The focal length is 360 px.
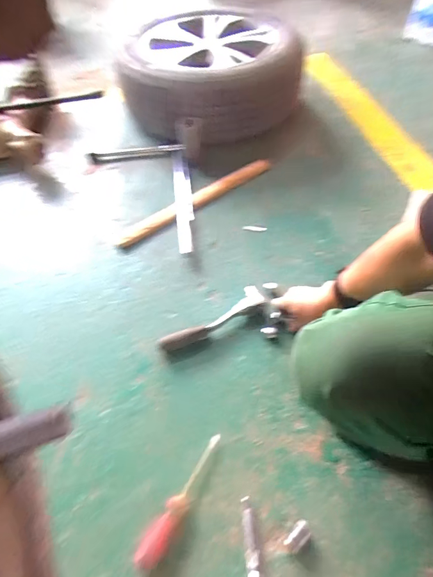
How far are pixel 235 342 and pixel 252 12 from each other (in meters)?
1.201

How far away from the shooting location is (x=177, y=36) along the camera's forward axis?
1176 mm

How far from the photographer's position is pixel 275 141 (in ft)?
3.926

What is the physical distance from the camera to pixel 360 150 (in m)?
1.215

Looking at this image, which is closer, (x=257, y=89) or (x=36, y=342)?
(x=36, y=342)

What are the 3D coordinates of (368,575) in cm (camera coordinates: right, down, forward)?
(22.0, 41.5, 52.9)

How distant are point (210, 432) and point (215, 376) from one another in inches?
4.10

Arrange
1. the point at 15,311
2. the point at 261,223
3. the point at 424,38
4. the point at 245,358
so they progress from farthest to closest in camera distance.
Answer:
the point at 424,38, the point at 261,223, the point at 15,311, the point at 245,358

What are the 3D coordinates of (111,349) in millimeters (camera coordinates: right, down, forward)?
(-221, 129, 767)

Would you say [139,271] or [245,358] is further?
[139,271]

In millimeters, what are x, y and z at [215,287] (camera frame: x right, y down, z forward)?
(-2, -2, 841)

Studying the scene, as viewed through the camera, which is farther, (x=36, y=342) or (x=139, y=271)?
(x=139, y=271)

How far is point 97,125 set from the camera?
1262 millimetres

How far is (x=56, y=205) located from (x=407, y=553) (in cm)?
108.0

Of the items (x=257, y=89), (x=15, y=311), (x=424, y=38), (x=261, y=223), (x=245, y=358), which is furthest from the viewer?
(x=424, y=38)

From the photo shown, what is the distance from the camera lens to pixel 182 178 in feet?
3.437

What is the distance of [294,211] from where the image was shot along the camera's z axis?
981 millimetres

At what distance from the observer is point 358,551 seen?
1.794 feet

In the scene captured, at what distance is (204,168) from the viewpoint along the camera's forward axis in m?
1.120

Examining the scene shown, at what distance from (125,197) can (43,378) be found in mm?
537

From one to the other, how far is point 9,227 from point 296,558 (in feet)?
3.422

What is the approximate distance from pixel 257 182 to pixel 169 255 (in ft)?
1.158

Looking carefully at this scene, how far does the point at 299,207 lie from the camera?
989 mm
